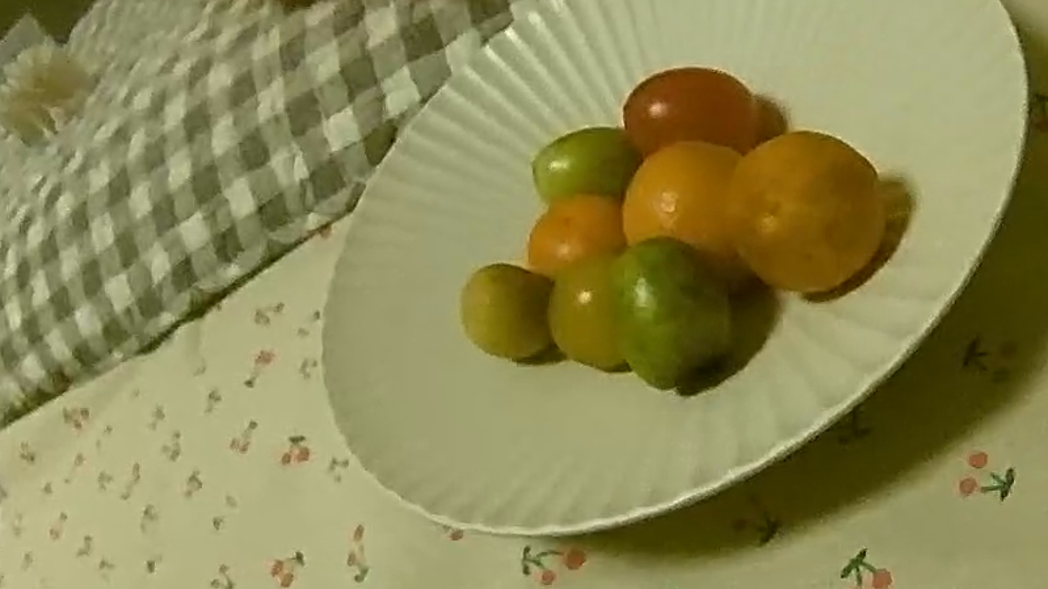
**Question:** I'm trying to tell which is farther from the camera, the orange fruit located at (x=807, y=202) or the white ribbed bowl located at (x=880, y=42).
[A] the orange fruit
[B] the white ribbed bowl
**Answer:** B

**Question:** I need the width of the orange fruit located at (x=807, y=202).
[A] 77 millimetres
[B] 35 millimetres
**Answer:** B

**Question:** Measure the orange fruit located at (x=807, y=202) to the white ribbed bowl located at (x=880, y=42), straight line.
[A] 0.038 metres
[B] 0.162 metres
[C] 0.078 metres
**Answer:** C

